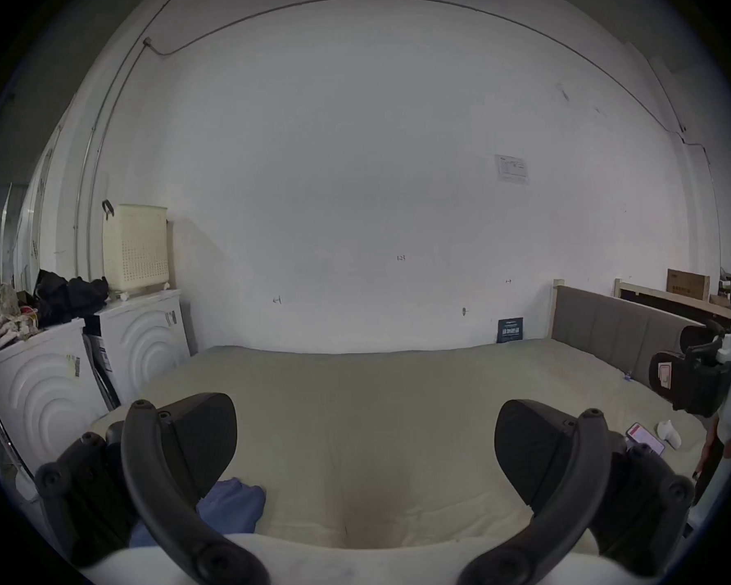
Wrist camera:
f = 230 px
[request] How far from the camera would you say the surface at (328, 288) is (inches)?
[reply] ~44.7 in
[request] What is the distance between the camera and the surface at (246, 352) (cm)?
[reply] ~109.3 cm
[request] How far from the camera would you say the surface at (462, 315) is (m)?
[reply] ~1.151 m
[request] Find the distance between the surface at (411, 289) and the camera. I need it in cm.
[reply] ~113.1 cm
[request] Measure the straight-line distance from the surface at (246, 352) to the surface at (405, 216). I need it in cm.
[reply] ~106.5 cm
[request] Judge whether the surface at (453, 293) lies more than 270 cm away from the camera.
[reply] nope
